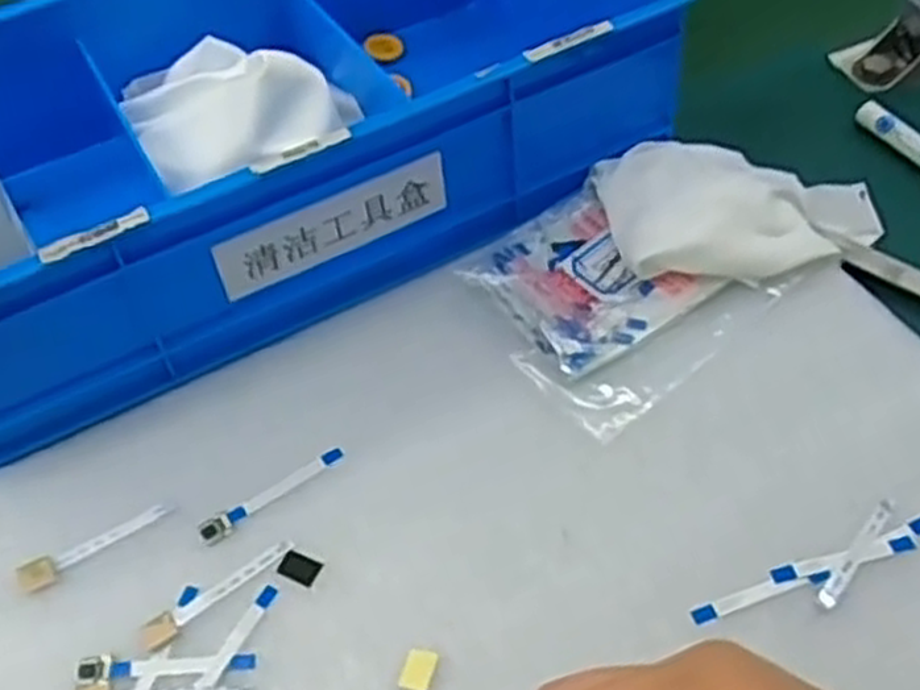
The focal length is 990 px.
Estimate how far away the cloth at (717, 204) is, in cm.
42.5
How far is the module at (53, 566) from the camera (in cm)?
36.3
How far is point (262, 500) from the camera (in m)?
0.367
